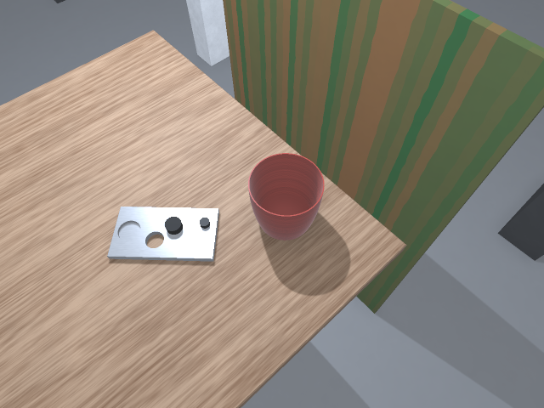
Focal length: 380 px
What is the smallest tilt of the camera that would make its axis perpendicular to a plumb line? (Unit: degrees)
59

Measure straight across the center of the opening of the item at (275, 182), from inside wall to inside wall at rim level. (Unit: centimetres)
11.2

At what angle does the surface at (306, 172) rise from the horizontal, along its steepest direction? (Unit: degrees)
87

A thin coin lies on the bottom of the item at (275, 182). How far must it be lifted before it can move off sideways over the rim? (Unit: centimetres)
10.0

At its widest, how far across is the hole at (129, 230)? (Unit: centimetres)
3.8

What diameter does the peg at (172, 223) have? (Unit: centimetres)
2.8

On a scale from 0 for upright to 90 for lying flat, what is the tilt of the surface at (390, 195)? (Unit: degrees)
0

